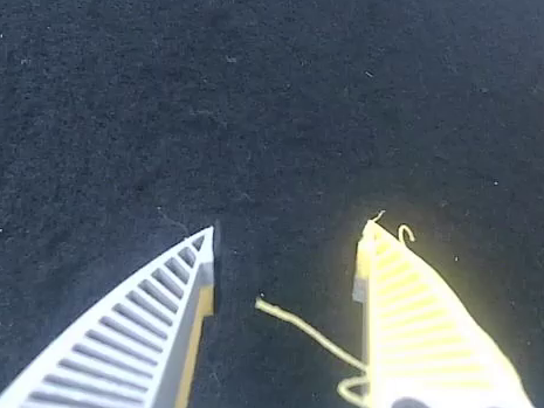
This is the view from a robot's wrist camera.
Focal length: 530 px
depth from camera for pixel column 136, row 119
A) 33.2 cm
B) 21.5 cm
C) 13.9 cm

B) 21.5 cm

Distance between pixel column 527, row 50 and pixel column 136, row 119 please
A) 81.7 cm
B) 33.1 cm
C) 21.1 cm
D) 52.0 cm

C) 21.1 cm

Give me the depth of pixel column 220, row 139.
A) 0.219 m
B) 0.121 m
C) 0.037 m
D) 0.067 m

A) 0.219 m

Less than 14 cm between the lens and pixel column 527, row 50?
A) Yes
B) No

B) No

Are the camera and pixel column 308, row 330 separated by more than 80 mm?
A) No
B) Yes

B) Yes

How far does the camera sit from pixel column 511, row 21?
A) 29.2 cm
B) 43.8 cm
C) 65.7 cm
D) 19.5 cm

A) 29.2 cm

